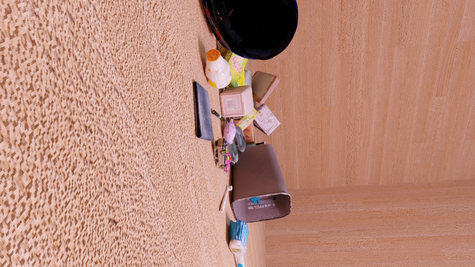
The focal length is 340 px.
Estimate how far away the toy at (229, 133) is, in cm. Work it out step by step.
Opposite edges: (230, 118), (230, 144)
True span across the view: about 8.0 cm
Apparent span = 144 - 118 = 26 px
Depth = focal length * true span / apparent span = 340 * 8.0 / 26 = 104.6 cm
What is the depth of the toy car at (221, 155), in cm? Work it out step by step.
Opposite edges: (222, 138), (225, 172)
True span across the view: about 8.9 cm
Apparent span = sqrt((225 - 222)^2 + (172 - 138)^2) = 34 px
Depth = focal length * true span / apparent span = 340 * 8.9 / 34 = 89.0 cm
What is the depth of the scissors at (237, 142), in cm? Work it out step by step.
Opposite edges: (242, 129), (230, 164)
True span across the view: about 12.0 cm
Apparent span = sqrt((242 - 230)^2 + (164 - 129)^2) = 37 px
Depth = focal length * true span / apparent span = 340 * 12.0 / 37 = 110.3 cm
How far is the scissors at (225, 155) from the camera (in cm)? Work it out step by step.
Opposite edges: (224, 139), (225, 171)
True span across the view: about 9.6 cm
Apparent span = sqrt((225 - 224)^2 + (171 - 139)^2) = 32 px
Depth = focal length * true span / apparent span = 340 * 9.6 / 32 = 102.0 cm
